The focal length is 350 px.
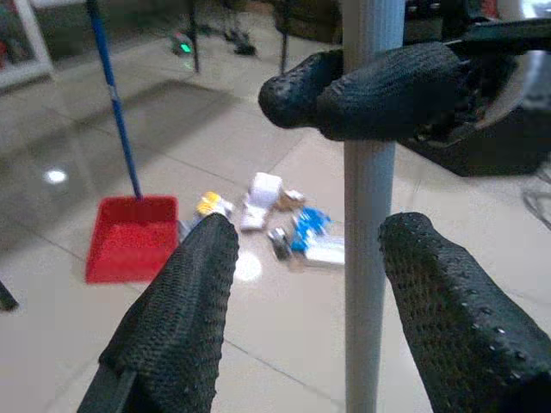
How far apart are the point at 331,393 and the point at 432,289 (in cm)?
89.9

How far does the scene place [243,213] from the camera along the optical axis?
1.251m

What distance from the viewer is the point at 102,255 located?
1.045m

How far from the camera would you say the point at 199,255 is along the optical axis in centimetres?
7.6

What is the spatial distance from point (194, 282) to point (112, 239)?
114.8cm

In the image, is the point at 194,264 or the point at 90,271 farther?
the point at 90,271

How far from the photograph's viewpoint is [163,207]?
112.6 centimetres

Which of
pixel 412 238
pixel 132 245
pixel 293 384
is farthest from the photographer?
pixel 132 245

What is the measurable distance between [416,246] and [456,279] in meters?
0.012

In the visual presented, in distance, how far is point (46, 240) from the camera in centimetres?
107.7

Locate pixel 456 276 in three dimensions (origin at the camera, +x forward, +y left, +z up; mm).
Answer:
(71, -37, -15)

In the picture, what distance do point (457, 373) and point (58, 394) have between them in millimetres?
984

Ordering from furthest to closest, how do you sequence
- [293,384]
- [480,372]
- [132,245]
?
[132,245], [293,384], [480,372]

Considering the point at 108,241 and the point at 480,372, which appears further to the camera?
the point at 108,241

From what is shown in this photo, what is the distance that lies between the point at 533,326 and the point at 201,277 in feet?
0.207

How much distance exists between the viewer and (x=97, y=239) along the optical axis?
3.410 feet

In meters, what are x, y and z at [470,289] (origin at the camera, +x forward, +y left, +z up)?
(0.066, -0.037, -0.016)

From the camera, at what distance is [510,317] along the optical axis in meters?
0.061

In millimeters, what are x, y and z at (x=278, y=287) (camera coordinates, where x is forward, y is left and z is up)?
(1036, -2, -249)

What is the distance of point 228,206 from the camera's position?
1.235 metres

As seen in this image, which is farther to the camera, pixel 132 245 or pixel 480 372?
pixel 132 245

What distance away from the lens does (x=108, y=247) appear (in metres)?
1.070

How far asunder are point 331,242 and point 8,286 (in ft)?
3.118
